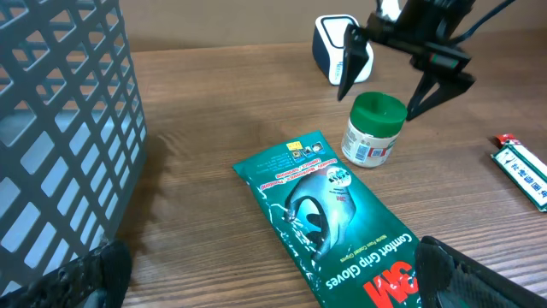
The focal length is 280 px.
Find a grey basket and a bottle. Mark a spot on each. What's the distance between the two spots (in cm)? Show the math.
Grey basket: at (73, 127), depth: about 19.3 cm
Bottle: at (379, 110), depth: about 34.3 cm
Gap in the image plane: about 27.3 cm
Depth gap = 34.3 - 19.3 = 15.0 cm
Total distance = sqrt(gap in the image plane^2 + depth gap^2) = sqrt(27.3^2 + 15.0^2) = 31.1 cm
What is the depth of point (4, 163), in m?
0.140
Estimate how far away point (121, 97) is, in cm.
28.8
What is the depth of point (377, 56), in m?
0.622
